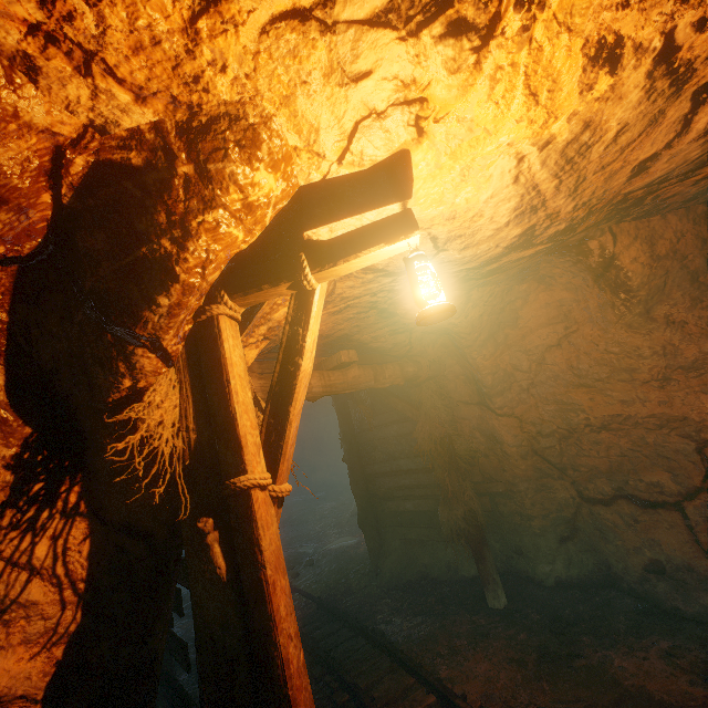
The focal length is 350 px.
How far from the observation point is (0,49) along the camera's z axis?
1074 millimetres

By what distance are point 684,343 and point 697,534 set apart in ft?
7.46

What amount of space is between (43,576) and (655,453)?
5969mm

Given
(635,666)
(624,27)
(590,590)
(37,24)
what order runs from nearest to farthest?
(37,24), (624,27), (635,666), (590,590)

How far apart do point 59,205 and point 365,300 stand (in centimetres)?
299

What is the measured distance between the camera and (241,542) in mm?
1896

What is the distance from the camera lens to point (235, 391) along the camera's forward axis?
206 centimetres

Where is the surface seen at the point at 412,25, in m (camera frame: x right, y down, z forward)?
(0.23, -1.32, 1.42)

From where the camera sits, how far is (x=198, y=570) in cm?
186

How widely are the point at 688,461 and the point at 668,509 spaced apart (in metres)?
0.71

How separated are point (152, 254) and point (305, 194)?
3.10 feet

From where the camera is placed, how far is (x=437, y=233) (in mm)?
2893

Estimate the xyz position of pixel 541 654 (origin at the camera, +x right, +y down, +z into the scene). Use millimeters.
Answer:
(2311, 3702, 4363)

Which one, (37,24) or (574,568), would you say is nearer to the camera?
(37,24)

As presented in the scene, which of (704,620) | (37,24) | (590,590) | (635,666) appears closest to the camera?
(37,24)

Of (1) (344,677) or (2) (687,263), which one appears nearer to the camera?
(2) (687,263)

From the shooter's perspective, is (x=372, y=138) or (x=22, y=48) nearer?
(x=22, y=48)

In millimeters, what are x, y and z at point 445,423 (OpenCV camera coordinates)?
(1548, 1173, 6004)

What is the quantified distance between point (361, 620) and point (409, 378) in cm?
433

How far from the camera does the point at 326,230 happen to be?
2586mm

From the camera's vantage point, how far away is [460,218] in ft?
8.91

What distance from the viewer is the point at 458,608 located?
5.68m

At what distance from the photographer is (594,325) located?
4.64 metres
